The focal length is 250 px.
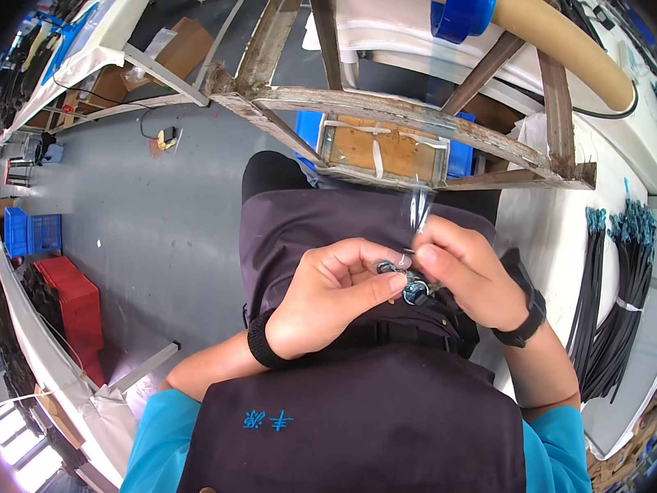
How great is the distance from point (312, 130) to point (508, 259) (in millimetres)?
610

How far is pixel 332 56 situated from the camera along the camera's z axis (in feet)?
1.382

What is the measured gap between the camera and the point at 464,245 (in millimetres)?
178

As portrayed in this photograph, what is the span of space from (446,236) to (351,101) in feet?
0.434

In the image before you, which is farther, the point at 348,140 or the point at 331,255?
the point at 348,140

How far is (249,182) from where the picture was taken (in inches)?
21.31

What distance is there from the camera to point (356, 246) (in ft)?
0.656

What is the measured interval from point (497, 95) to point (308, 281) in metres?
0.595

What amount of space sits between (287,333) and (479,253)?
164mm

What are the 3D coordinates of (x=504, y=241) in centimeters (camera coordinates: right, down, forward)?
(45.5, -1.4, 54.0)

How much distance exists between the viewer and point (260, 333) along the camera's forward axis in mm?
204

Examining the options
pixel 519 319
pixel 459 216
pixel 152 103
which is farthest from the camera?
pixel 152 103

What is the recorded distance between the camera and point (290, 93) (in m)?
0.183

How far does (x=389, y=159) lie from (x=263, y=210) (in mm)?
356

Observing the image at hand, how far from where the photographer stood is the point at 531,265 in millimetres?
388

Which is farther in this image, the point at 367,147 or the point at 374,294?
the point at 367,147

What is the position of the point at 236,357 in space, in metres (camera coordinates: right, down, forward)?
(-0.090, 0.107, 0.217)

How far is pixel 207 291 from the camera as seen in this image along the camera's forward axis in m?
1.152

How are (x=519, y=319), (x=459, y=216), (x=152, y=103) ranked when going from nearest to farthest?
1. (x=519, y=319)
2. (x=459, y=216)
3. (x=152, y=103)

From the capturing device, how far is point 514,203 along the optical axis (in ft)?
1.685

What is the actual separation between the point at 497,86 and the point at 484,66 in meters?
0.134

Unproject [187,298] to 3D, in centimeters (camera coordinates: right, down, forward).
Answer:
(-74.2, 26.8, 116.1)

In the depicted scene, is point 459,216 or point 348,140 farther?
point 348,140
